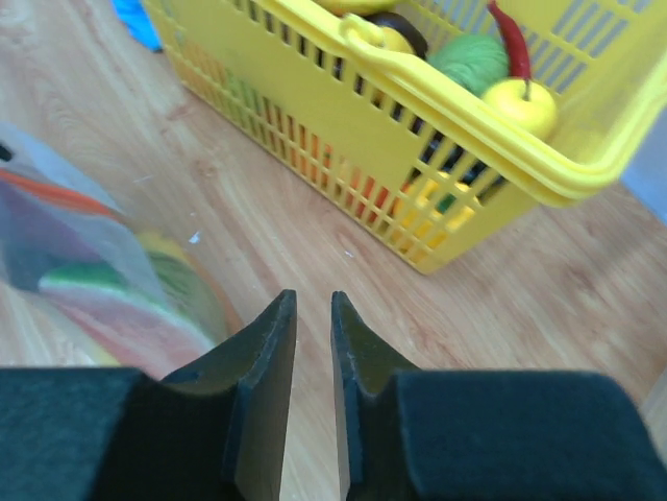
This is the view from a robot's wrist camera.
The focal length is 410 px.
Is it pixel x=340, y=95 or the bag at x=78, y=245 that's farther from the camera? Pixel x=340, y=95
Which is farther from the spot the photo was taken from, pixel x=257, y=85 or pixel x=364, y=241? Pixel x=364, y=241
distance from camera to pixel x=368, y=93? A rough figure will do. 26 cm
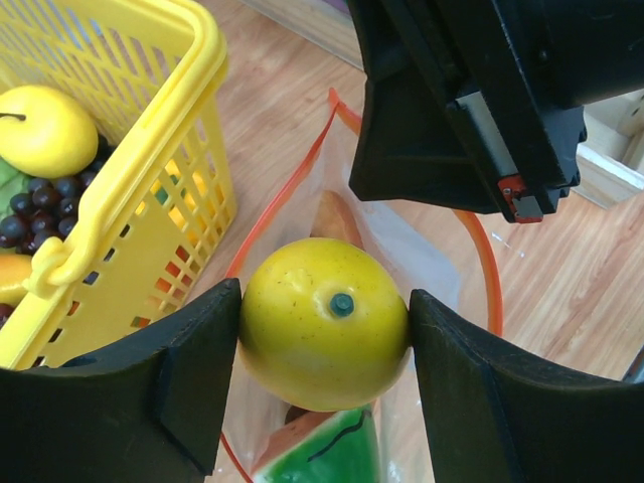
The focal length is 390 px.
Is it the yellow pear at x=45, y=132 or the yellow oval fruit at x=324, y=322 that's farther from the camera? The yellow pear
Which is farther from the spot the photo was taken from, pixel x=483, y=218 or pixel x=365, y=132? Pixel x=483, y=218
distance from camera to pixel x=339, y=258? A rough figure will do. 14 cm
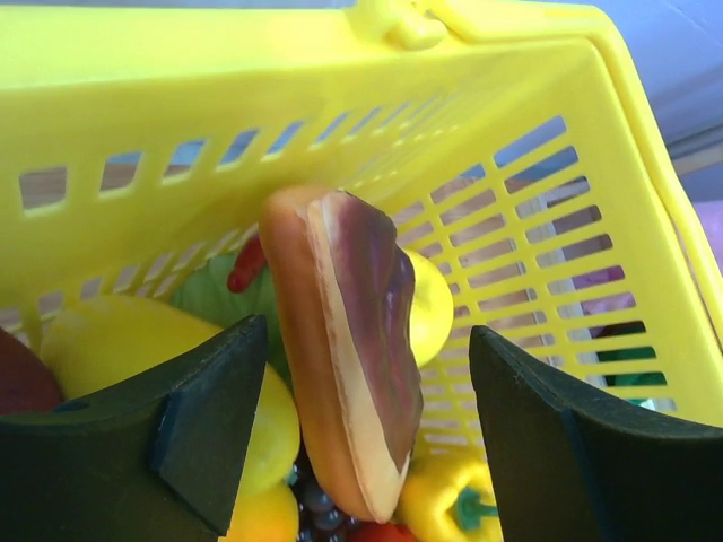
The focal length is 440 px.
Is it pixel x=410, y=157 or the tan rind at x=313, y=328 that's farther from the camera? Pixel x=410, y=157
Which is farther from the spot the photo was taken from, pixel x=636, y=409 or the yellow pepper at x=446, y=501? The yellow pepper at x=446, y=501
distance from camera to pixel x=226, y=516? A rough figure will do. 11 cm
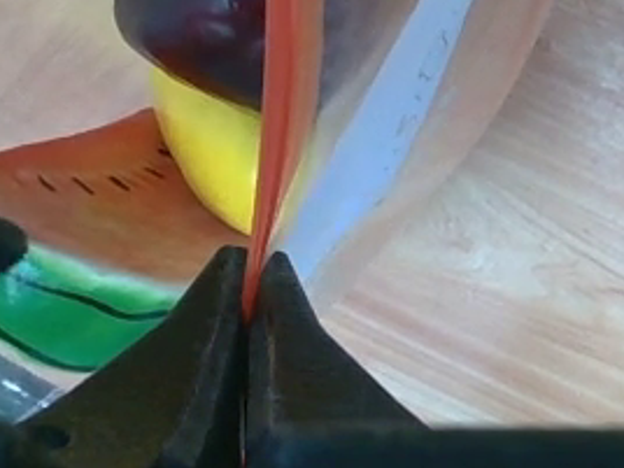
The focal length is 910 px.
Is it pixel x=215, y=390 or pixel x=601, y=210 that's farther from the camera? Pixel x=601, y=210
Which is farther from the spot the photo was taken from, pixel x=583, y=26 or pixel x=576, y=403? Pixel x=576, y=403
distance from camera to pixel x=499, y=175? A rough figure will do. 37 cm
